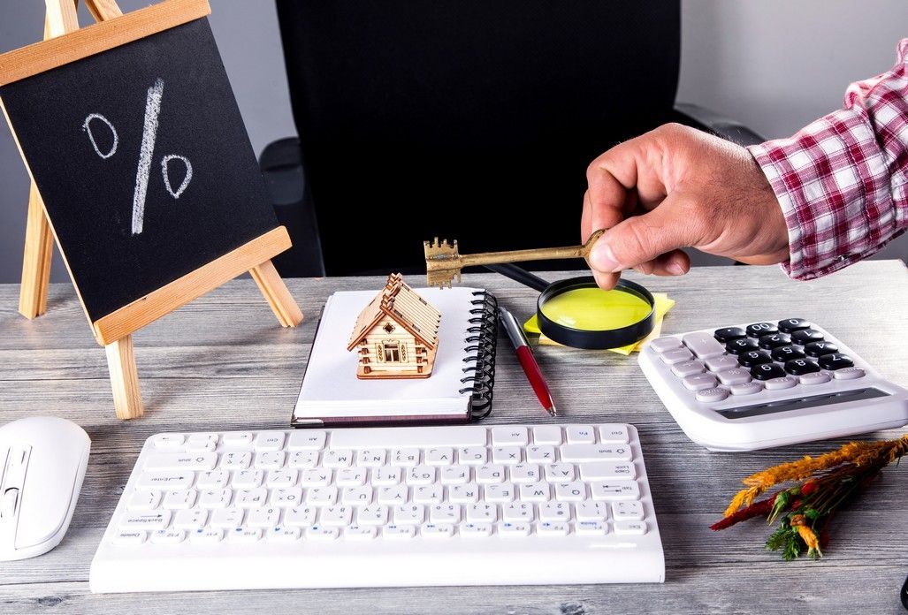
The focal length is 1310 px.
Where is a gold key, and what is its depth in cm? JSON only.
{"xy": [455, 261], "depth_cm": 82.0}
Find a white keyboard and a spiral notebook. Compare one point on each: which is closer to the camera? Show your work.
White keyboard: at (385, 510), depth ≈ 72.5 cm
Spiral notebook: at (403, 396), depth ≈ 82.5 cm
Compare the depths: 72.5 < 82.5
Closer to the camera: white keyboard
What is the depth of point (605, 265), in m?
0.84
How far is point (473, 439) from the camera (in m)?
0.77
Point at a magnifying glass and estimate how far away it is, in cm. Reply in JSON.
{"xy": [587, 309], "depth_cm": 91.3}
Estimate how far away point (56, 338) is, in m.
0.94
